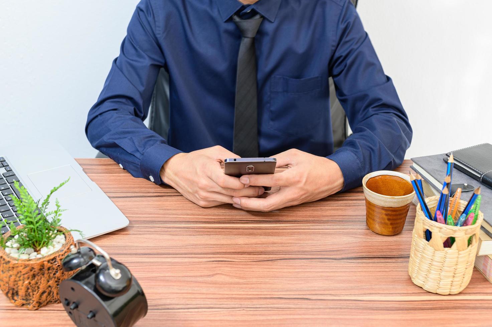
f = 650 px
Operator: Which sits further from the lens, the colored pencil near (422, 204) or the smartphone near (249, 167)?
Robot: the smartphone
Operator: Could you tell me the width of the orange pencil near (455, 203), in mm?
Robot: about 8 millimeters
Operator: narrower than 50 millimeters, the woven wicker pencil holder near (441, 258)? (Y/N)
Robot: N
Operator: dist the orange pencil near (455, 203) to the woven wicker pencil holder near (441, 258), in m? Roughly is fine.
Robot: about 0.07 meters
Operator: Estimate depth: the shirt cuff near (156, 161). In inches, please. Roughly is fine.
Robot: about 41 inches
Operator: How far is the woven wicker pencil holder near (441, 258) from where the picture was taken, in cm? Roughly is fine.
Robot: about 79 centimeters
